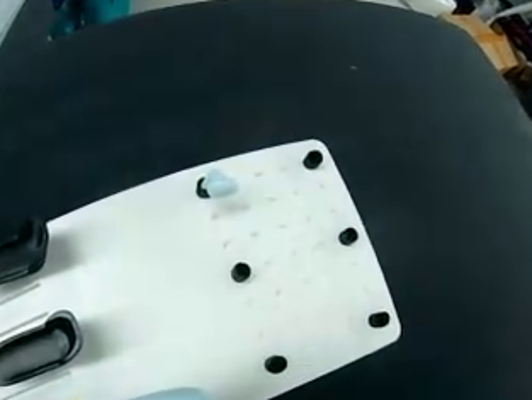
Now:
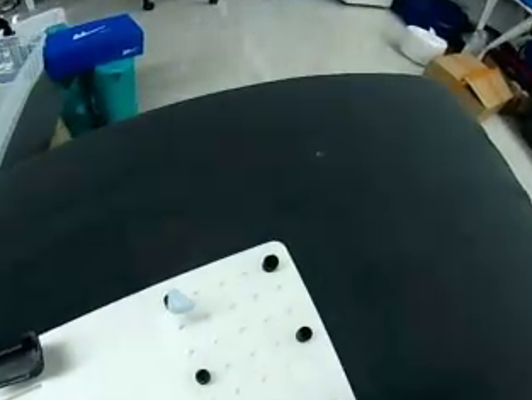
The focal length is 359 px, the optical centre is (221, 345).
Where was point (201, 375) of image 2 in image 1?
[239, 270]
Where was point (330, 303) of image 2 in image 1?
[372, 212]
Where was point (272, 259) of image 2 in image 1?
[316, 155]
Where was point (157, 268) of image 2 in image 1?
[180, 156]
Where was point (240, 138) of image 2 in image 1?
[274, 40]
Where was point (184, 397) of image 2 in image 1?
[218, 295]
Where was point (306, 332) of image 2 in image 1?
[351, 234]
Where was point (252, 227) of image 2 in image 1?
[285, 125]
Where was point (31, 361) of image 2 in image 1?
[30, 254]
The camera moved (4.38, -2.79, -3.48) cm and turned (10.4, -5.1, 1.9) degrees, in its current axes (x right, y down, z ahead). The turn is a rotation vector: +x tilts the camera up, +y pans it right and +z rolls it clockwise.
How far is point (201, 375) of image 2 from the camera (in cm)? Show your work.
Match in image 1: (239, 270)
Lens distortion: small
With the camera's turn undone = (239, 270) rotated by (-10.4, 5.1, -1.9) degrees = (269, 335)
Shift in x = 269 − 201 = 68 px
Pixels from centre = 269 − 221 = 48 px
Depth = (focal length × move right − pixels from centre × move ahead) / shift = (359 × 4.38 − 48 × (-3.48)) / 68 = (1572.42 − (-167.04)) / 68 = 1739.46 / 68 = 25.6 cm
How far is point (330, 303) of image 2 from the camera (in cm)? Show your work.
Match in image 1: (372, 212)
Lens distortion: too large to triangulate
Depth ≈ 28.0 cm
